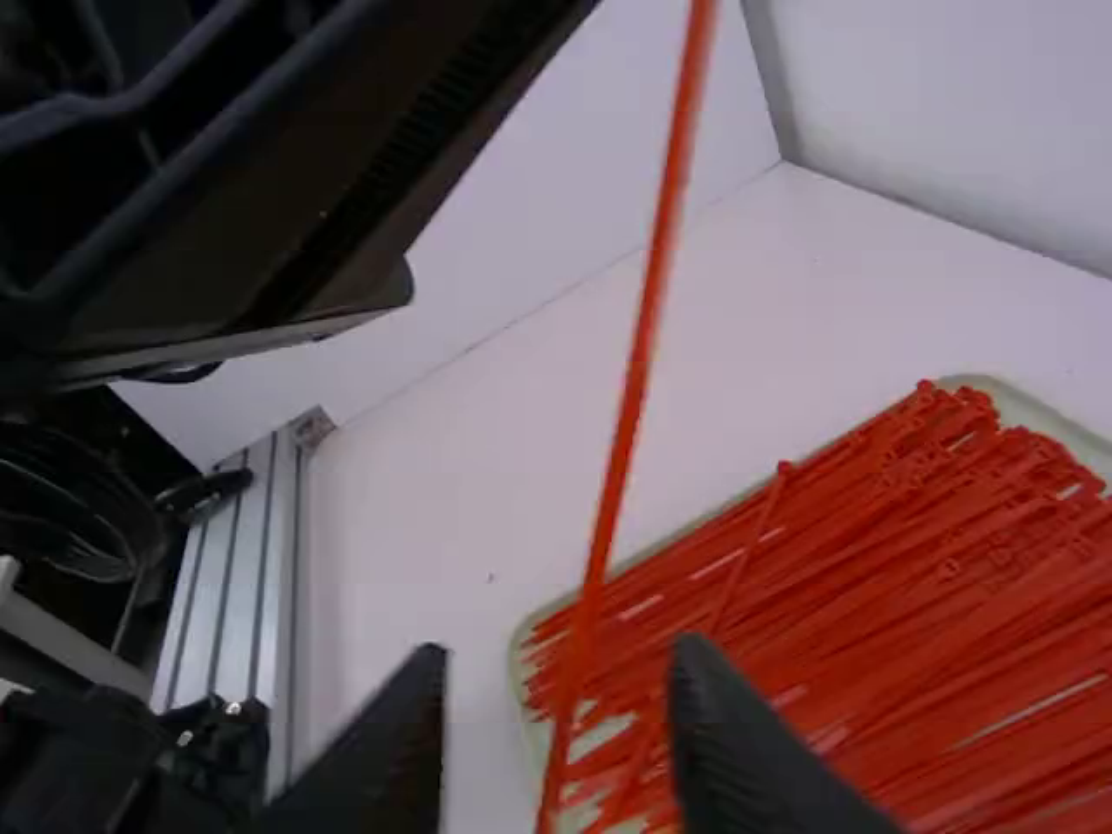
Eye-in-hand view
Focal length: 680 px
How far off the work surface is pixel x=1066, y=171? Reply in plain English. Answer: Measured up from the work surface, pixel x=1066, y=171 is at 5.2 centimeters.
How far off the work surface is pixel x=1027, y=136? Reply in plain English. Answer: Pixel x=1027, y=136 is 7.3 centimeters above the work surface.
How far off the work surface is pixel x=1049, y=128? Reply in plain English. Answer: Measured up from the work surface, pixel x=1049, y=128 is at 8.3 centimeters.
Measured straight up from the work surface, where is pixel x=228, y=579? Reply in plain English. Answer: Measured up from the work surface, pixel x=228, y=579 is at 3.4 centimeters.
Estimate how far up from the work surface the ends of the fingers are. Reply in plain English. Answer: The fingertips are 29.1 centimeters off the work surface.
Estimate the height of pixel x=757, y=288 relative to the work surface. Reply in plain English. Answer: Pixel x=757, y=288 is 0.0 centimeters above the work surface.
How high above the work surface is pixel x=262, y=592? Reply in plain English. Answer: Measured up from the work surface, pixel x=262, y=592 is at 3.4 centimeters.
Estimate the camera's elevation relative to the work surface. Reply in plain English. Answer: The lens's height over the work surface is 37.2 centimeters.
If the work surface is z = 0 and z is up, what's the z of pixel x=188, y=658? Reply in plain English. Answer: Measured up from the work surface, pixel x=188, y=658 is at 3.4 centimeters.
